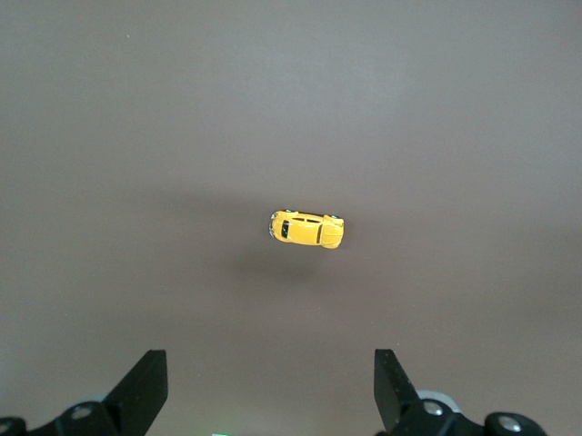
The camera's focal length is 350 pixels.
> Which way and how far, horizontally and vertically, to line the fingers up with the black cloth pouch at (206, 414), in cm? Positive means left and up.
No black cloth pouch in this image.
